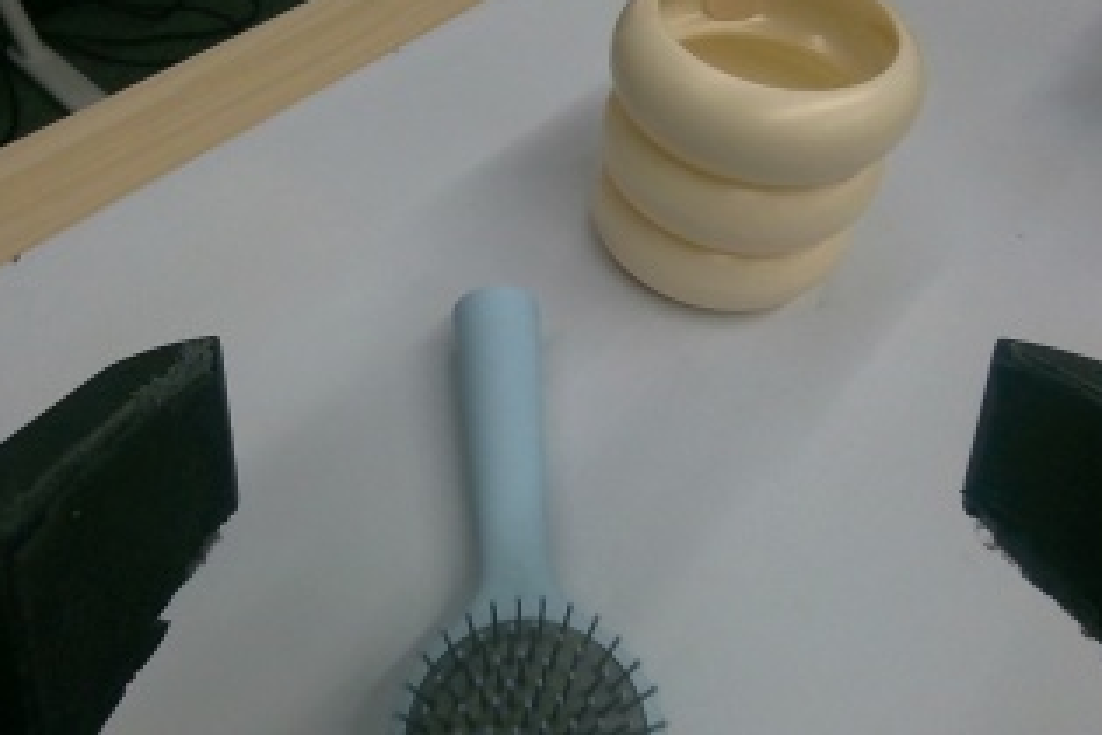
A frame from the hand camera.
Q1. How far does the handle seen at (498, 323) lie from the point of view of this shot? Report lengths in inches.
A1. 10.3in from the camera.

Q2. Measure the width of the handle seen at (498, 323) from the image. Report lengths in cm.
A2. 2.4cm, roughly.

